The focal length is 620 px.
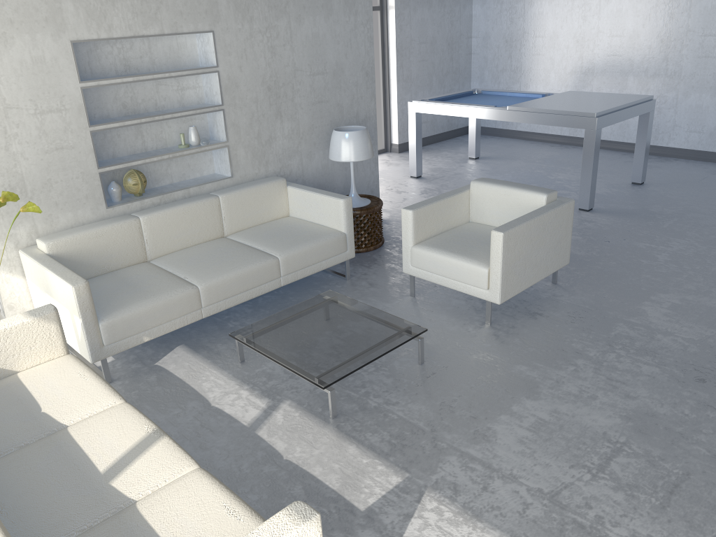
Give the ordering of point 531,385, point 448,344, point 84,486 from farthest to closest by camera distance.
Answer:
point 448,344 > point 531,385 > point 84,486

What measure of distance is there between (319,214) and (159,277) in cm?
124

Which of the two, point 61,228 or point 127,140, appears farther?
point 127,140

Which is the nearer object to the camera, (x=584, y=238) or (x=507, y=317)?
(x=507, y=317)

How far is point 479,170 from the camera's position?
23.0 feet

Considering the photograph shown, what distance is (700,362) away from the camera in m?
3.17

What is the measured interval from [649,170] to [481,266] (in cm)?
407

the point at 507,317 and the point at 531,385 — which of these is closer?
the point at 531,385

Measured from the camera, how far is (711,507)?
2.29m

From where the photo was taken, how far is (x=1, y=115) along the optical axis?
3337mm

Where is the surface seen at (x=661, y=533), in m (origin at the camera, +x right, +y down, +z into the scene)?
(1.07, 0.93, 2.18)

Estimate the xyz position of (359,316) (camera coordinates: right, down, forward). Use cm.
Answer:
(1, 26, 343)

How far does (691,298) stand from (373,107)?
2858 millimetres

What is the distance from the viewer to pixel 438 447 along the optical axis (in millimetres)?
2673

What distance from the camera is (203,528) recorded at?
1.81 meters

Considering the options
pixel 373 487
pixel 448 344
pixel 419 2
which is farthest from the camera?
pixel 419 2

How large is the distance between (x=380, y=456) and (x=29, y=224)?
2435 mm

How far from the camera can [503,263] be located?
3.45 meters

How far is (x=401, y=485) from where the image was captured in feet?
8.10

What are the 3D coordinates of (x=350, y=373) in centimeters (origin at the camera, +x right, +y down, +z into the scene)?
(-3, 49, 291)

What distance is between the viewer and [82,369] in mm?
2687

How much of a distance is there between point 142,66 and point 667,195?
4683 millimetres

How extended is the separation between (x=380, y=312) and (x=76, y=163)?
200 cm
